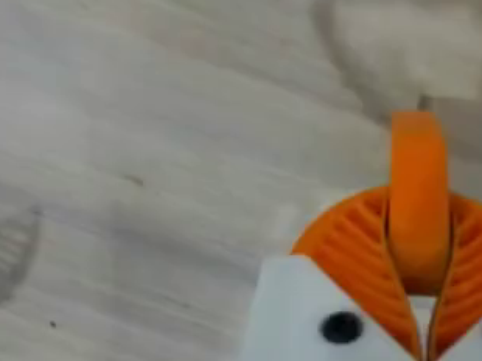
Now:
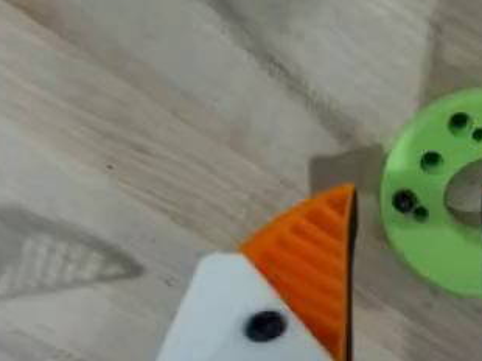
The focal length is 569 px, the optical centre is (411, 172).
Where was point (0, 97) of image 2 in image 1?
out of view
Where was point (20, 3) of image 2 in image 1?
out of view
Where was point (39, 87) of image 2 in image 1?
out of view
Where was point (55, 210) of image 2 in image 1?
out of view
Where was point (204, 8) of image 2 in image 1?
out of view
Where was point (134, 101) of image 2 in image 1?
out of view
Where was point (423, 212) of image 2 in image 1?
out of view
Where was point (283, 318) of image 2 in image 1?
moved
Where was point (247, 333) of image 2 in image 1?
on the gripper
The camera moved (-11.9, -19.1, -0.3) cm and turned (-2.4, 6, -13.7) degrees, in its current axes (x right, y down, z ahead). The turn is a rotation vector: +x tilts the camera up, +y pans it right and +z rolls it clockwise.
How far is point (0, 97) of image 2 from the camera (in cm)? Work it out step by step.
Match in image 1: out of view, so can't triangulate
Depth by eye ≈ 24.0 cm
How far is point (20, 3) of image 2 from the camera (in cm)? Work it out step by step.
Match in image 1: out of view, so can't triangulate
Depth by eye ≈ 22.9 cm
